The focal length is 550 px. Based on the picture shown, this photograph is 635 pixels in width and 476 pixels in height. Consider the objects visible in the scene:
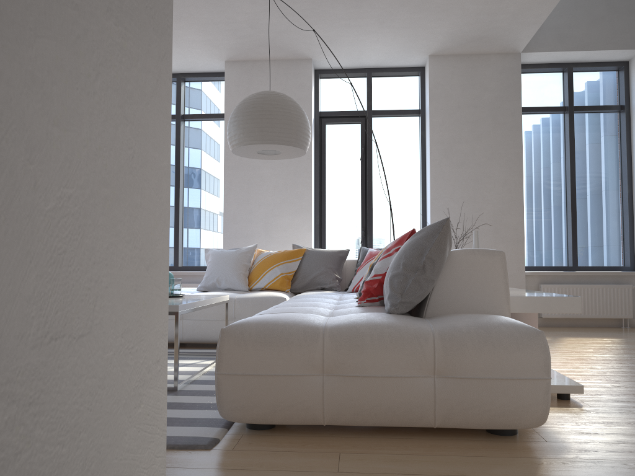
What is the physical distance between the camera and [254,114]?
145 inches

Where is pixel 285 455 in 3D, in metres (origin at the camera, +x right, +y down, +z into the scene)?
(-0.11, 0.74, 1.86)

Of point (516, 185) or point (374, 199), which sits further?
point (374, 199)

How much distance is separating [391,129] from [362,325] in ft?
15.7

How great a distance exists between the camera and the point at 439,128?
606 cm

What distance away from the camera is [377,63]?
635cm

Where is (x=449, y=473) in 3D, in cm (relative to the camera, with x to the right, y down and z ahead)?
(41, 73, 170)

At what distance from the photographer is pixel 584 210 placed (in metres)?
6.35

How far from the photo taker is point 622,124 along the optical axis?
633 centimetres

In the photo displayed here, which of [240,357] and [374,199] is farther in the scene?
[374,199]

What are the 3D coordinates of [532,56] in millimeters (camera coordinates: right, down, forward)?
(2403, -2029, 6131)

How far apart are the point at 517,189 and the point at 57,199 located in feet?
20.3

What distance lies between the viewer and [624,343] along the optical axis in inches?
183

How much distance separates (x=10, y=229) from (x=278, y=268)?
4.68 meters

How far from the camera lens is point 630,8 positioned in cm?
597

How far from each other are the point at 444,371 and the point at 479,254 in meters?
0.72

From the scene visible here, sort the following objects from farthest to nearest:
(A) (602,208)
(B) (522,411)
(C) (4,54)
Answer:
(A) (602,208) > (B) (522,411) > (C) (4,54)

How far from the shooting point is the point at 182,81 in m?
6.69

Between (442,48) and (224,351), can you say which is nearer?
(224,351)

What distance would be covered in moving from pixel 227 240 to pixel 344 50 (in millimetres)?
2445

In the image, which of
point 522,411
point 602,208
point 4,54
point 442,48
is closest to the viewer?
point 4,54

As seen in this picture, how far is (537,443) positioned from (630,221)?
200 inches

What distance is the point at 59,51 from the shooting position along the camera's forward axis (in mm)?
230
